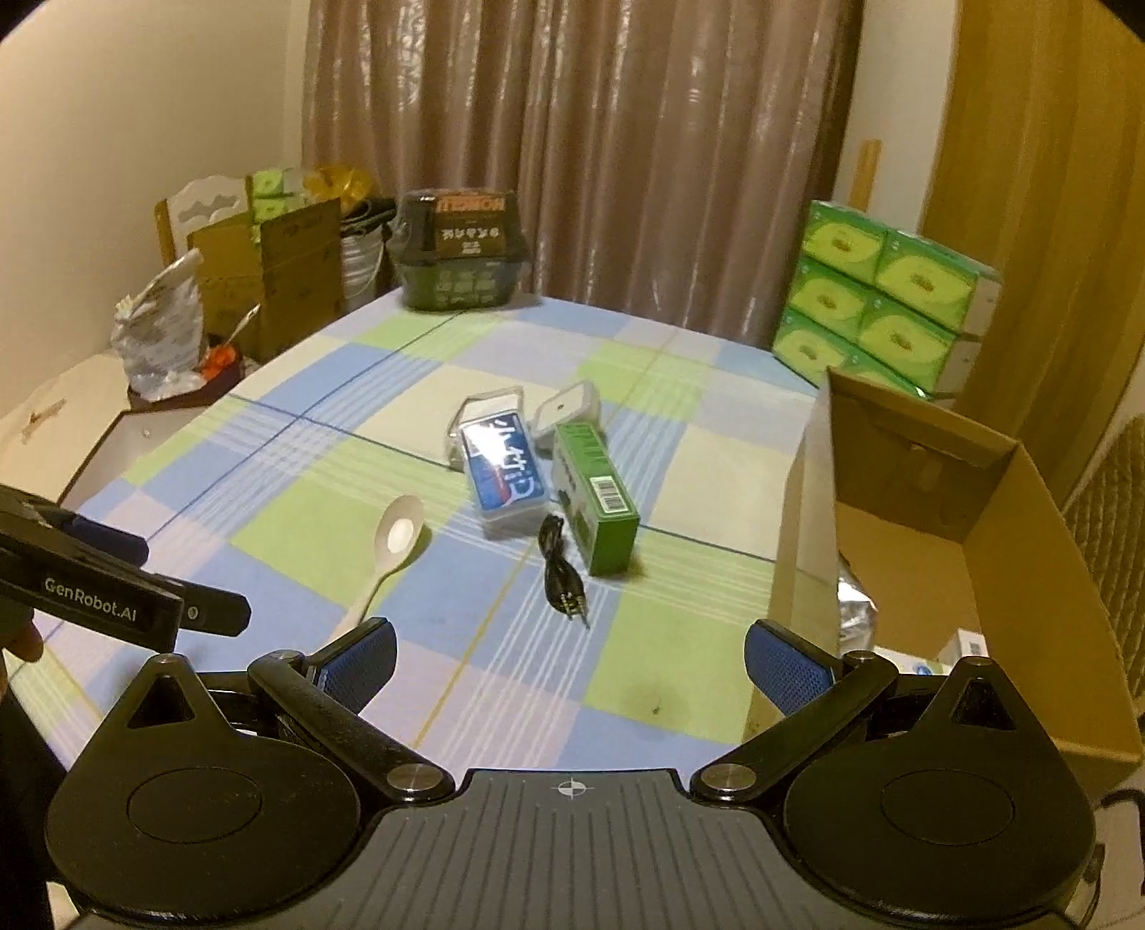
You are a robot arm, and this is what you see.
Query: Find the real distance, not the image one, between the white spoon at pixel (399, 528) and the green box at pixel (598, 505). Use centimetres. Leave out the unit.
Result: 14.9
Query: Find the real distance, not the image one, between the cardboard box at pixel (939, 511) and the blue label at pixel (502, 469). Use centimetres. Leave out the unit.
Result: 41.1
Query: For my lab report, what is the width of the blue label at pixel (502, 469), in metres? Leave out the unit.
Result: 0.048
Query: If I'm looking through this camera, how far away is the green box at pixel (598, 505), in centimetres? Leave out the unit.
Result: 35.8
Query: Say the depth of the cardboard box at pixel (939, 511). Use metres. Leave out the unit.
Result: 0.430
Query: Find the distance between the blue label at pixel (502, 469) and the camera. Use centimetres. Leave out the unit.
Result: 39.9
